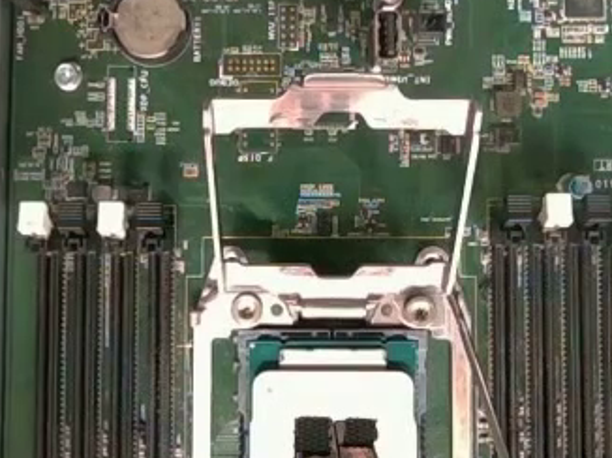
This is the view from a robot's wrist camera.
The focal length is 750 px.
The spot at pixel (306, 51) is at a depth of 207 millimeters.
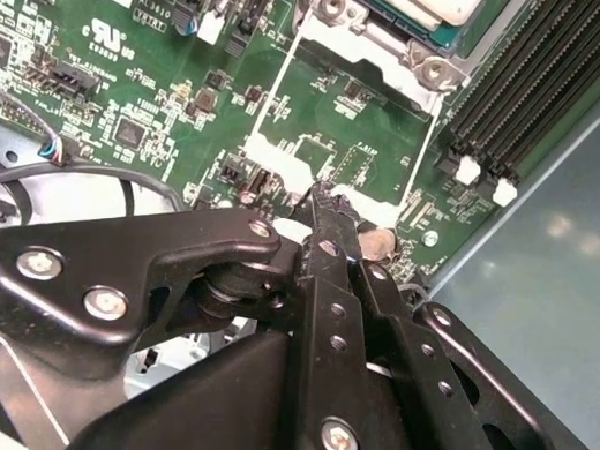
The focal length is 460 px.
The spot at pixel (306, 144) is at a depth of 201 millimeters.
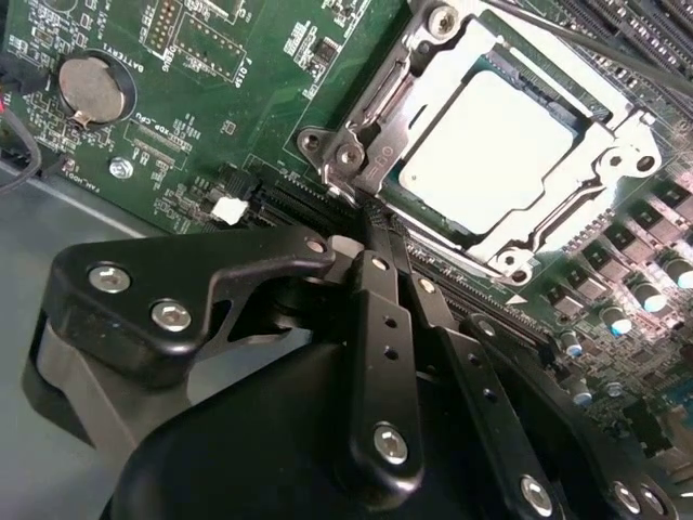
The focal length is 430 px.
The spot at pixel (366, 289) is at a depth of 101 millimeters.
